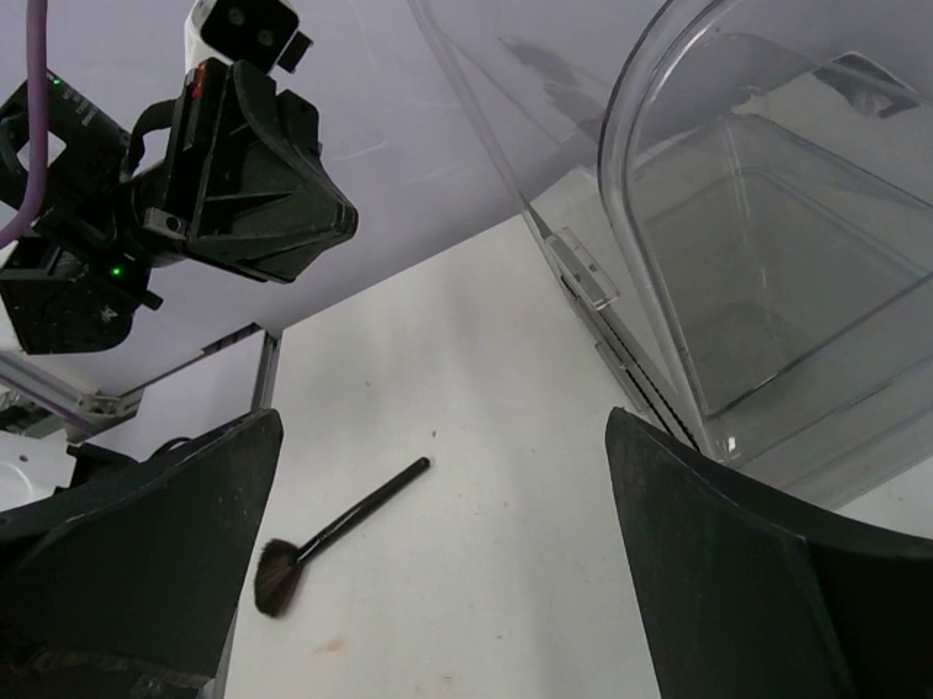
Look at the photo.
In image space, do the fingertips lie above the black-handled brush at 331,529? Yes
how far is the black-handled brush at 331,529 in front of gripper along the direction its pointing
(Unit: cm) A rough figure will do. 11 centimeters
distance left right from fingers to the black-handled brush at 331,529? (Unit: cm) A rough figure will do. Left by 11 centimeters
